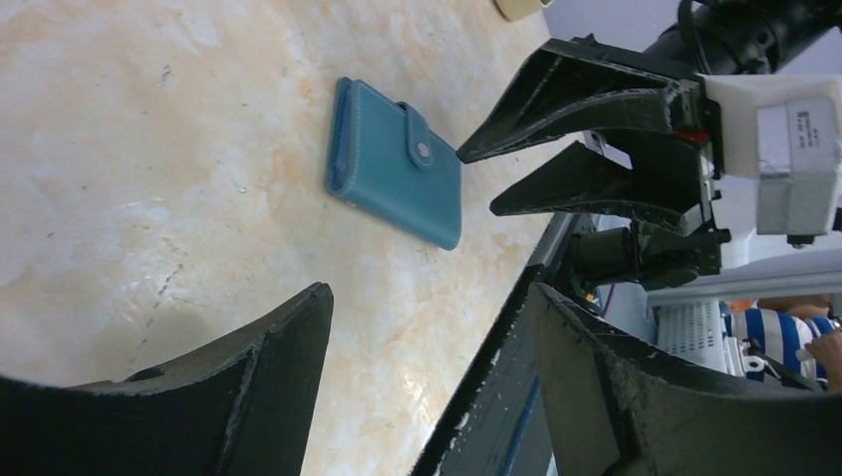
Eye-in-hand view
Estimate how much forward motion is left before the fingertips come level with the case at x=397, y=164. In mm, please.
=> 112
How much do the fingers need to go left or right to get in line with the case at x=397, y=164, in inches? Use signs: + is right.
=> -0.7
